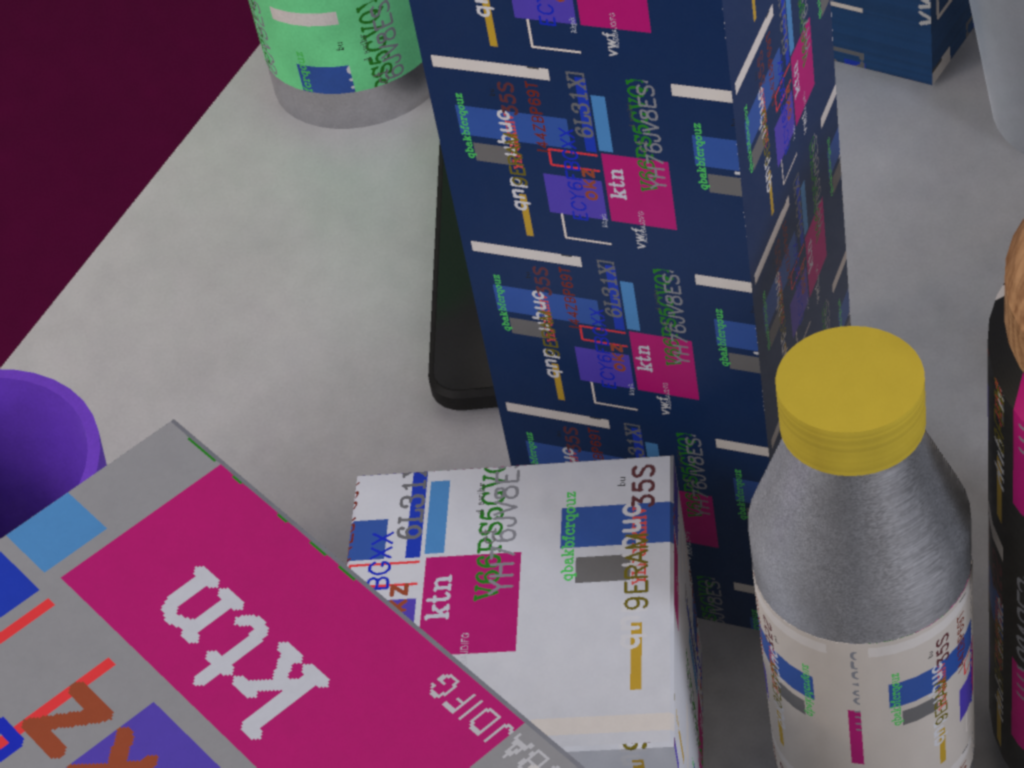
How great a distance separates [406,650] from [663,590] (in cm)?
29.1

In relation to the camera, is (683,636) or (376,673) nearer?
(376,673)

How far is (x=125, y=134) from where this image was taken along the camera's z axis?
2075 millimetres

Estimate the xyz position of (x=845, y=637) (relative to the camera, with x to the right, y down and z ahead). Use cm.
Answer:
(7.1, 5.4, 50.2)

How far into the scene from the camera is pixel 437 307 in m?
0.705

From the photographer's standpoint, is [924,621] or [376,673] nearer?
[376,673]

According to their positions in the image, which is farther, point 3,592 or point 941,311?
point 941,311

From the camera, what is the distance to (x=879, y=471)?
0.477m

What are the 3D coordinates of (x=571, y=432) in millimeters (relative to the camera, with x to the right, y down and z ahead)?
(15, 12, 582)

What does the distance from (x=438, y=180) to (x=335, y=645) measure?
511mm

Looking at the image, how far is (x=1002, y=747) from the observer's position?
0.567m

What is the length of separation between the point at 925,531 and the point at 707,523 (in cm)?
10.6

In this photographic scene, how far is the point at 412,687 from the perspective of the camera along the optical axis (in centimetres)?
24.0

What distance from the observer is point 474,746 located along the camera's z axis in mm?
234

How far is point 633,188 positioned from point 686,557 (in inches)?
4.29

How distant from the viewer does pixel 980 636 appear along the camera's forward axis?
60.3 centimetres

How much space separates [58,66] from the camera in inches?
85.06
